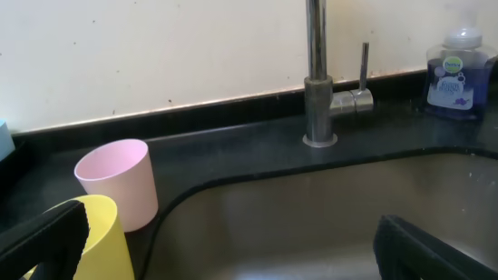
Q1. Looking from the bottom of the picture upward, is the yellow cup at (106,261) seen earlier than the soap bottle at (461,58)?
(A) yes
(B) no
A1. (A)

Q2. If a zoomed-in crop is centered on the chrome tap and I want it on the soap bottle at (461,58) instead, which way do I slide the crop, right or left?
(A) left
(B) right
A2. (B)

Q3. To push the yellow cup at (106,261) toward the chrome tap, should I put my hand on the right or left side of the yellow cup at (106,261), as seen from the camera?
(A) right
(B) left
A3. (B)

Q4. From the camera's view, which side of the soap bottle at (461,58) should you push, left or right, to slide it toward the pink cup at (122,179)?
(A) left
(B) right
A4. (B)

